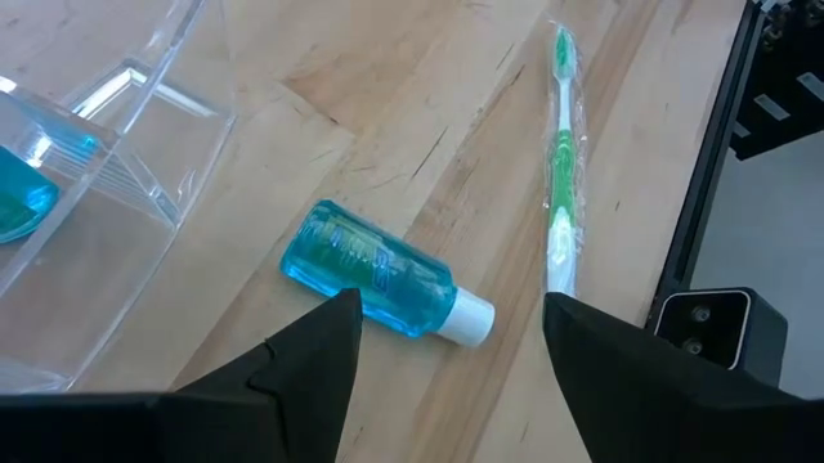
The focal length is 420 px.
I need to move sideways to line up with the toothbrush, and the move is six centimetres to the right.
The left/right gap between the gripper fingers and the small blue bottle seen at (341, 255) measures four centimetres to the left.
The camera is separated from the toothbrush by twenty-one centimetres.
